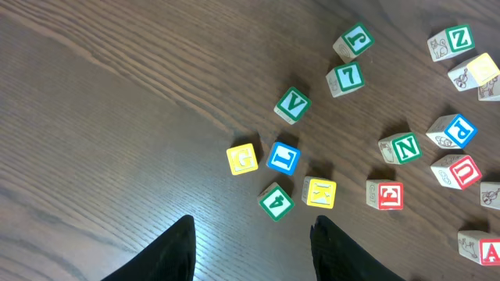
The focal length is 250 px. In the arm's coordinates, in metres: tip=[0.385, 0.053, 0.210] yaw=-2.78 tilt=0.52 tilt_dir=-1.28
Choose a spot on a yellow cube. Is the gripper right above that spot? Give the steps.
Yellow cube: at (242, 158)
Spot straight below the gripper: (243, 179)
Gap right in the image ≈ -0.001 m
Gap up in the image ≈ 0.026 m
Image right, in the arm's axes = (cos(yaw), sin(yaw)) = (cos(-2.78), sin(-2.78)) = (-0.935, -0.354)
Image up, in the arm's axes = (-sin(yaw), cos(yaw)) = (0.354, -0.935)
Move = gap right × image right + gap up × image up = -0.001 × (-0.935, -0.354) + 0.026 × (0.354, -0.935) = (0.010, -0.024) m
New position = tip + move = (0.385, 0.053) + (0.010, -0.024) = (0.395, 0.029) m
Length of the move = √(0.010² + (-0.024)²) = 0.026 m
Lined up (within 0.02 m)? 0.026 ≥ 0.02, so no
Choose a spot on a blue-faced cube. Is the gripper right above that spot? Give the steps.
Blue-faced cube: at (283, 157)
Spot straight below the gripper: (243, 179)
Gap right in the image ≈ 0.045 m
Gap up in the image ≈ 0.028 m
Image right, in the arm's axes = (cos(yaw), sin(yaw)) = (cos(-2.78), sin(-2.78)) = (-0.935, -0.354)
Image up, in the arm's axes = (-sin(yaw), cos(yaw)) = (0.354, -0.935)
Move = gap right × image right + gap up × image up = 0.045 × (-0.935, -0.354) + 0.028 × (0.354, -0.935) = (-0.032, -0.042) m
New position = tip + move = (0.385, 0.053) + (-0.032, -0.042) = (0.353, 0.011) m
Length of the move = √((-0.032)² + (-0.042)²) = 0.053 m
Lined up (within 0.02 m)? 0.053 ≥ 0.02, so no
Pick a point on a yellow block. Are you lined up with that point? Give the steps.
Yellow block: at (483, 69)
Spot straight below the gripper: (243, 179)
Gap right in the image ≈ 0.277 m
Gap up in the image ≈ 0.133 m
Image right, in the arm's axes = (cos(yaw), sin(yaw)) = (cos(-2.78), sin(-2.78)) = (-0.935, -0.354)
Image up, in the arm's axes = (-sin(yaw), cos(yaw)) = (0.354, -0.935)
Move = gap right × image right + gap up × image up = 0.277 × (-0.935, -0.354) + 0.133 × (0.354, -0.935) = (-0.212, -0.222) m
New position = tip + move = (0.385, 0.053) + (-0.212, -0.222) = (0.173, -0.169) m
Length of the move = √((-0.212)² + (-0.222)²) = 0.307 m
Lined up (within 0.02 m)? 0.307 ≥ 0.02, so no
